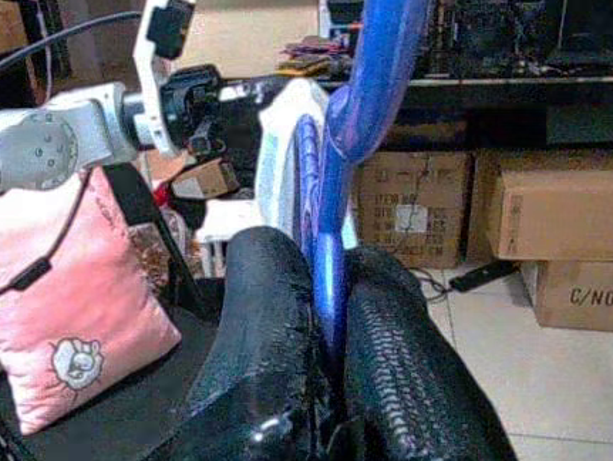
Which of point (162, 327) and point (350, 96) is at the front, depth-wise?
point (350, 96)
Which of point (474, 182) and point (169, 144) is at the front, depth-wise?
point (169, 144)
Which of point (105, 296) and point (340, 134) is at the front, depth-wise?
point (340, 134)
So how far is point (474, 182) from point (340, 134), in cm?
about 162.1 cm
